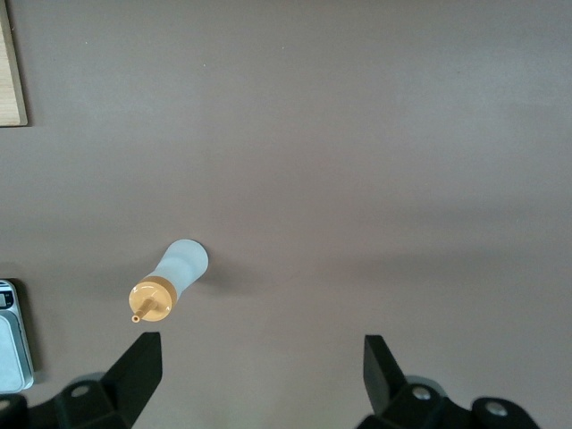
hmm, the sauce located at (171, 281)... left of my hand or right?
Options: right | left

left

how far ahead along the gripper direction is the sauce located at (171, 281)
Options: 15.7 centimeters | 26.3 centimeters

26.3 centimeters

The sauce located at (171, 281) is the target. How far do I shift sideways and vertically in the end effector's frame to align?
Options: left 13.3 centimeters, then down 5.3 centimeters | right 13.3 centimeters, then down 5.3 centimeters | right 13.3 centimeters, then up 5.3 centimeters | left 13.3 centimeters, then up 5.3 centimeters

left 13.3 centimeters, then down 5.3 centimeters

